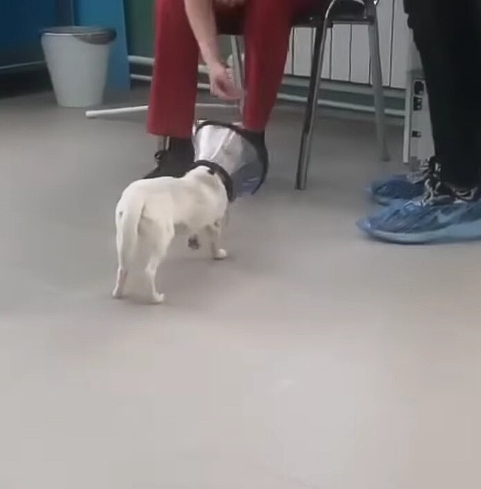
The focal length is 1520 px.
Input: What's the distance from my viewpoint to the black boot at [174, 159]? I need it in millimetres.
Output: Somewhere near 3697 mm.
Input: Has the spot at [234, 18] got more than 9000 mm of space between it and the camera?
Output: no
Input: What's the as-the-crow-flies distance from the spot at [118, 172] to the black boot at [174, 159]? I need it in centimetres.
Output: Estimated: 44.3 cm.
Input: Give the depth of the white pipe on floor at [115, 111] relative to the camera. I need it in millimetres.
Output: That's 4926 mm.
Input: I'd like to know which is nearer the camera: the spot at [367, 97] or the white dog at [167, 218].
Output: The white dog at [167, 218] is nearer the lens.
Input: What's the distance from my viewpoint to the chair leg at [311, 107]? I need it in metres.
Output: 3.884 m or so.
